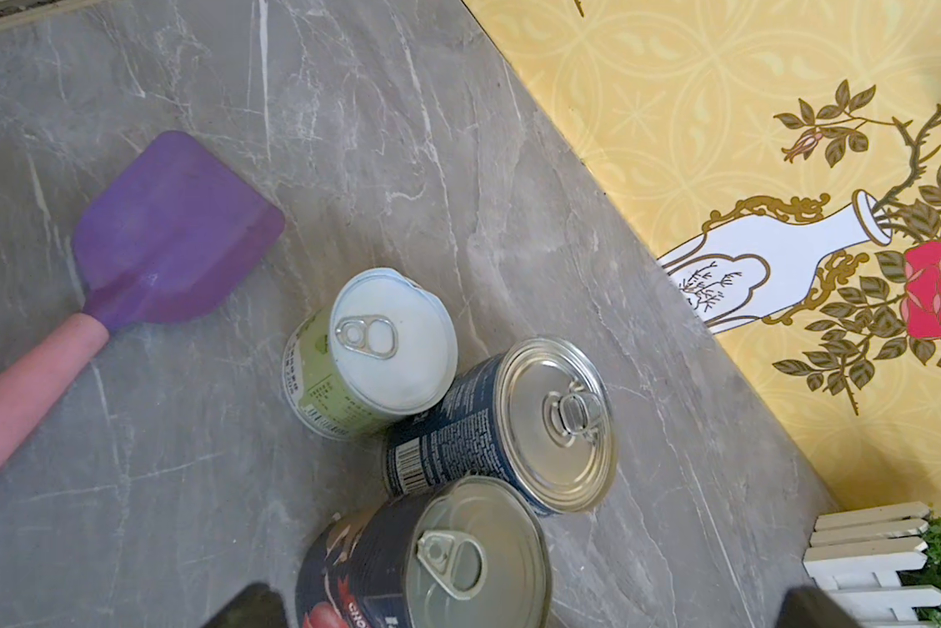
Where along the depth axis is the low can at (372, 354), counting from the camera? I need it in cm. 28.4 cm
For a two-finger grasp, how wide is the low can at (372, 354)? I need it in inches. 2.7 in
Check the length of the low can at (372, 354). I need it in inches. 3.8 in
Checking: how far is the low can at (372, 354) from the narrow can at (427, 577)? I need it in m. 0.109 m
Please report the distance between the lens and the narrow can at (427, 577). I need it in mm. 213 mm
